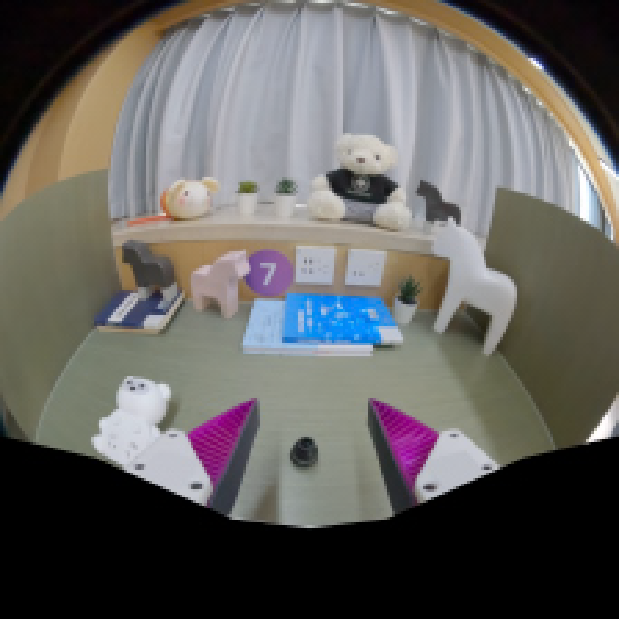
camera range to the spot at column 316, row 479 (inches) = 9
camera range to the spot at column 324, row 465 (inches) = 10
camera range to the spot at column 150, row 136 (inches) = 25
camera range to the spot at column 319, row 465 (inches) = 10
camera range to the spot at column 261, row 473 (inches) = 9
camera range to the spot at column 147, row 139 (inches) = 25
